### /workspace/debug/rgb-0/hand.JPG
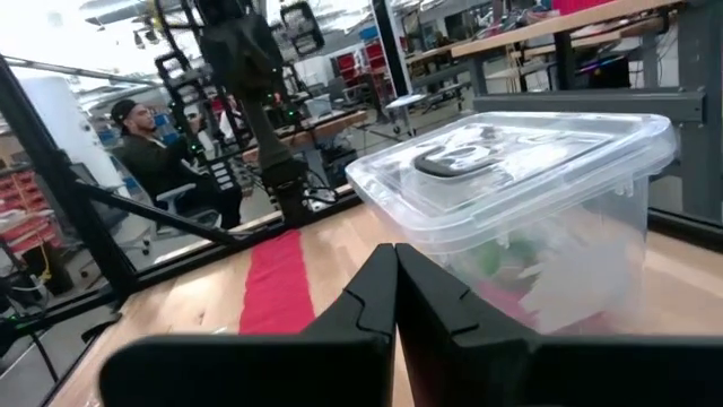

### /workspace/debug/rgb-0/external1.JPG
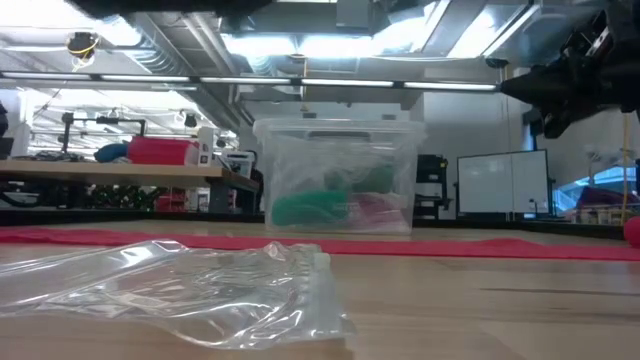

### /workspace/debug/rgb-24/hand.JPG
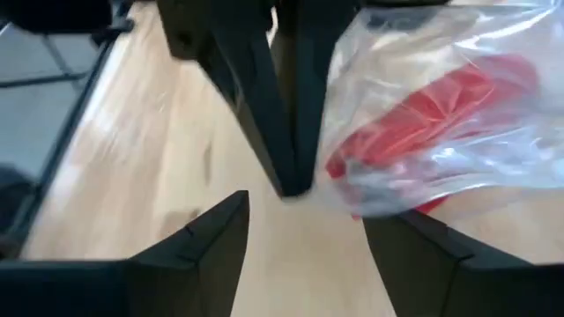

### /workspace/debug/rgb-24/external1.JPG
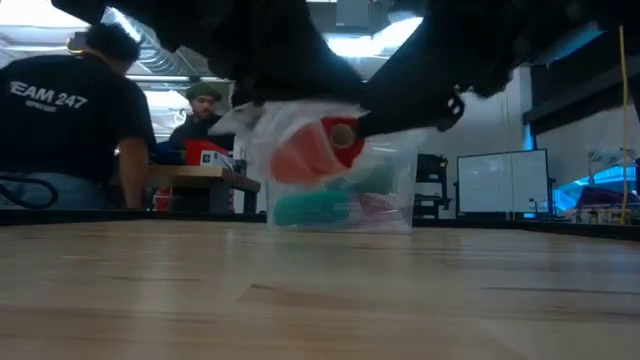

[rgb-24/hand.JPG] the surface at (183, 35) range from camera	0.1 meters.
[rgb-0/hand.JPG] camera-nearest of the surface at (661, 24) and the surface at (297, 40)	The surface at (297, 40).
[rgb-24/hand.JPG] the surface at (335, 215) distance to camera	0.2 meters.
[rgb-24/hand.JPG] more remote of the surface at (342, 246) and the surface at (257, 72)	The surface at (342, 246).
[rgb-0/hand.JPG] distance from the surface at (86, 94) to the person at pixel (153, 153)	2.7 meters.
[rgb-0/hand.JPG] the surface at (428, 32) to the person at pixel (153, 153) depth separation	2.7 meters.
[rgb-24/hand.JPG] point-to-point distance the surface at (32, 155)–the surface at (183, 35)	0.3 meters.
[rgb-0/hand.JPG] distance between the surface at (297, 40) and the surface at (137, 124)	2.7 meters.
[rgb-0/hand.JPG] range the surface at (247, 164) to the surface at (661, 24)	3.2 meters.
